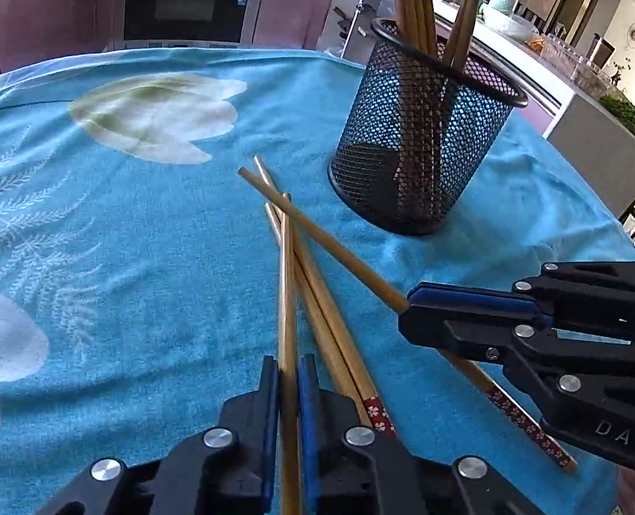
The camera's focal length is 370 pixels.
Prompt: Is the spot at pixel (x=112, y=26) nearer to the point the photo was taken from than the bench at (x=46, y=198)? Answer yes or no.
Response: no

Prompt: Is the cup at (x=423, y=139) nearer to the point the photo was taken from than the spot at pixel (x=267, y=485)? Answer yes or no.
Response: no

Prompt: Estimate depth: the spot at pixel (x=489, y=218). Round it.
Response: The camera is 24 cm from the spot at pixel (x=489, y=218).

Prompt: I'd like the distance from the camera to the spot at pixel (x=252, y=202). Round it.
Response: Depth: 19 cm.

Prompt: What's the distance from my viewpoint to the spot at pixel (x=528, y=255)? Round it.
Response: Maybe 22 cm.

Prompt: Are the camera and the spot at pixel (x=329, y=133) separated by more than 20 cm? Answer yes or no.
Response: yes

